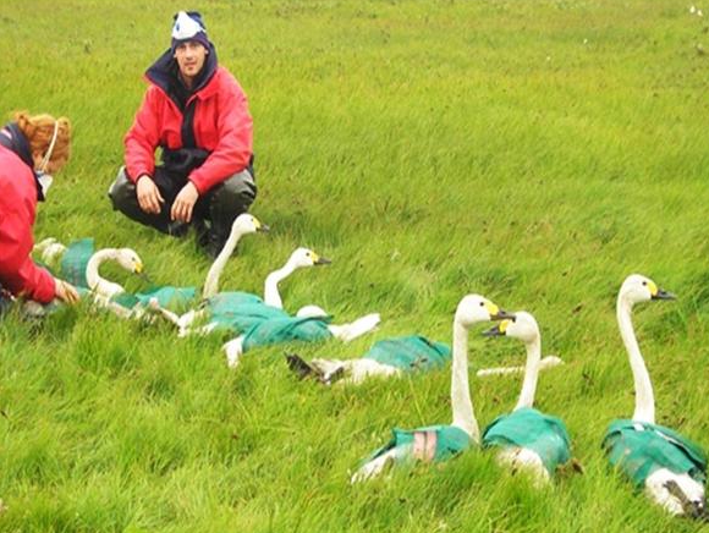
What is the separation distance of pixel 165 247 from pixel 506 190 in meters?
2.71

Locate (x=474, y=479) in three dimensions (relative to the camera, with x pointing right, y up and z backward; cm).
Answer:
(43, -76, -383)

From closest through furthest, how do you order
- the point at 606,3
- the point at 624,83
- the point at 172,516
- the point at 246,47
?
the point at 172,516 → the point at 624,83 → the point at 246,47 → the point at 606,3

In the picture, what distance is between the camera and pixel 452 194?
802 cm

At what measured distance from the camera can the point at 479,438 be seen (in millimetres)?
4194

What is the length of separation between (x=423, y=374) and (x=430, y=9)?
1649 centimetres

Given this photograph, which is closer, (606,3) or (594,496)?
(594,496)

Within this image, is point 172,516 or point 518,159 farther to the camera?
point 518,159

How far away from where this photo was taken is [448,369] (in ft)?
16.4

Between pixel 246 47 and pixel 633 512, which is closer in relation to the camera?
pixel 633 512

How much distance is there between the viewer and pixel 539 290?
629 centimetres

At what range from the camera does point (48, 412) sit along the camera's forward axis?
14.4ft

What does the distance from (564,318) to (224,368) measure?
204cm

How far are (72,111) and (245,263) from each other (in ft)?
14.3

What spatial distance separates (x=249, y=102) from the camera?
35.0 ft

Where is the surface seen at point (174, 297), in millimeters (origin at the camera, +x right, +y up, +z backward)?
(-972, -168, -5746)

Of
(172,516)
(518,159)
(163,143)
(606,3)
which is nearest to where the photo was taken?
(172,516)

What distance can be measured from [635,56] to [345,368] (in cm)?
1115

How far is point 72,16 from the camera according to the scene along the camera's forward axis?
18512 mm

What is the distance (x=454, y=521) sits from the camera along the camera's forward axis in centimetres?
358

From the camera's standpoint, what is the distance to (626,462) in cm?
400

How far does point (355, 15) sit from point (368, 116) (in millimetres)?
9862

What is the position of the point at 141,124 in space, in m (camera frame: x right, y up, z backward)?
(-1.43, 0.96, -7.12)
